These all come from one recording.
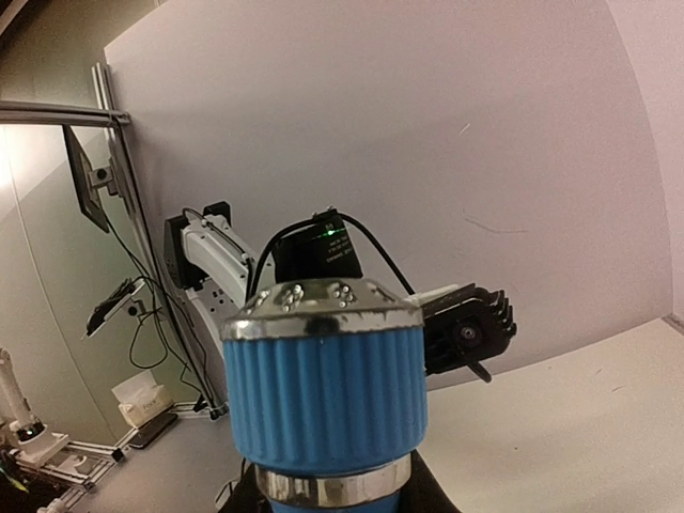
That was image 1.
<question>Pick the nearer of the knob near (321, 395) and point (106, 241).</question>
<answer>The knob near (321, 395)</answer>
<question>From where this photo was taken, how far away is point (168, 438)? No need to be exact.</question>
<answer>752 mm</answer>
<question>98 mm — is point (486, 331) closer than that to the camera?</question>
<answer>Nope</answer>
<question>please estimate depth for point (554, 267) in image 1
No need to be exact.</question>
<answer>593 mm</answer>
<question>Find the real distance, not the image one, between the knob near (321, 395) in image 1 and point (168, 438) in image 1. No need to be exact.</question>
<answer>902 mm</answer>
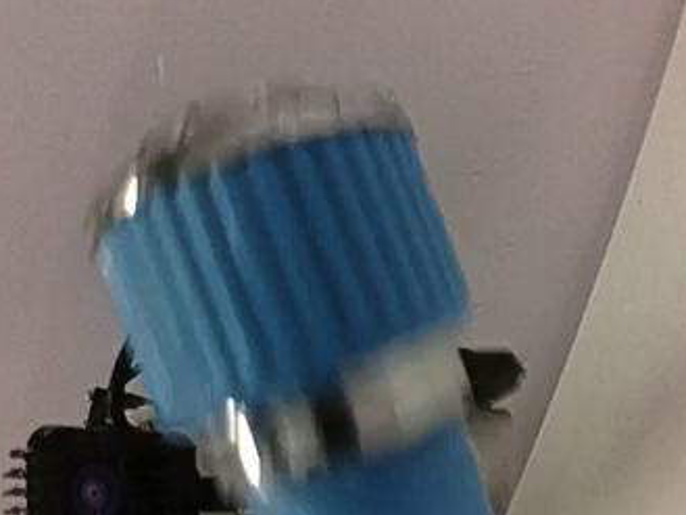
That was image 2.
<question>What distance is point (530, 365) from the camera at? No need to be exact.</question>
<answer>693 mm</answer>
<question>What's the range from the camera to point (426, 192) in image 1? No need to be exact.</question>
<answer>620 mm</answer>
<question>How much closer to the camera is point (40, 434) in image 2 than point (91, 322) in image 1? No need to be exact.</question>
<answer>472 mm</answer>
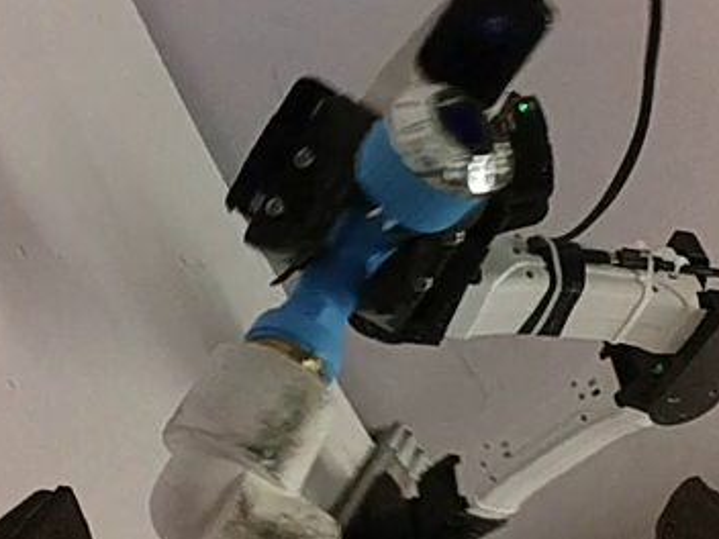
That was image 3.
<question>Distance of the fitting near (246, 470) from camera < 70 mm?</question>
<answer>Nope</answer>
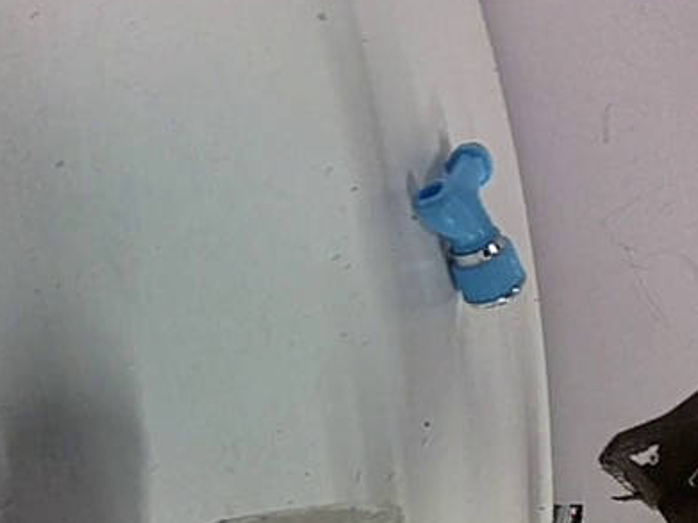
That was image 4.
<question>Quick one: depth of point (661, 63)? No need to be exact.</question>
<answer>610 mm</answer>
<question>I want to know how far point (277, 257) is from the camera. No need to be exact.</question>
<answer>175 mm</answer>
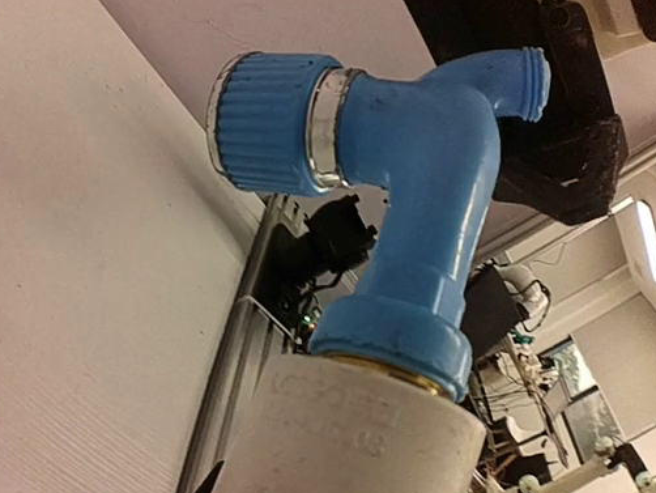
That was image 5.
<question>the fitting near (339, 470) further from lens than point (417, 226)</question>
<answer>Nope</answer>
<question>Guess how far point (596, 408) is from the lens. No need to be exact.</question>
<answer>4024 mm</answer>
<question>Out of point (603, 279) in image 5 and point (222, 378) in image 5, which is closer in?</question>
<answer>Point (222, 378) in image 5</answer>
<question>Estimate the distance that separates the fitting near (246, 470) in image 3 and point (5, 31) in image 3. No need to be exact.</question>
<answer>590 mm</answer>
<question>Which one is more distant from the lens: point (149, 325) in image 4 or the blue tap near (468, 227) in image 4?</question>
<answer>The blue tap near (468, 227) in image 4</answer>
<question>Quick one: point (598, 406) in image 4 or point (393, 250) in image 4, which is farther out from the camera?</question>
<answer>Point (598, 406) in image 4</answer>
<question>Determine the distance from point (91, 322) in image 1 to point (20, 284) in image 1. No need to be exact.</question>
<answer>1458 mm</answer>
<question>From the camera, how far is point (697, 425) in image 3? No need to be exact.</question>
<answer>740 mm</answer>
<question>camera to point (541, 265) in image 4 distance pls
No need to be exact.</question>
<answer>679 mm</answer>
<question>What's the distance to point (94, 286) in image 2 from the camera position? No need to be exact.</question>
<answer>618 mm</answer>
